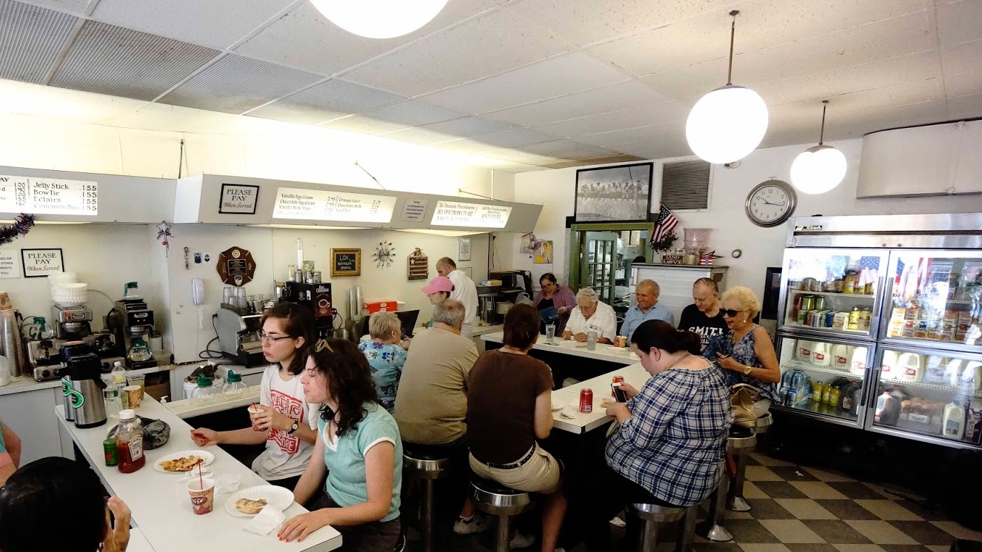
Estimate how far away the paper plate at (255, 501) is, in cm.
192.1
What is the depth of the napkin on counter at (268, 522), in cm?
176.1
